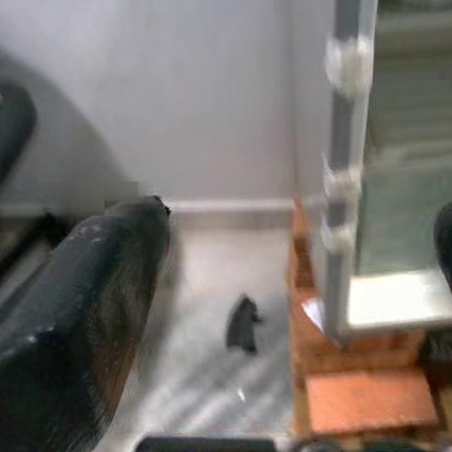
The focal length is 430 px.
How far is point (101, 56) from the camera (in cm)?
80.8
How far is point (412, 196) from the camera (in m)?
0.550
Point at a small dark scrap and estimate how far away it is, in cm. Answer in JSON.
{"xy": [243, 323], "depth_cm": 89.5}
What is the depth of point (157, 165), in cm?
96.5
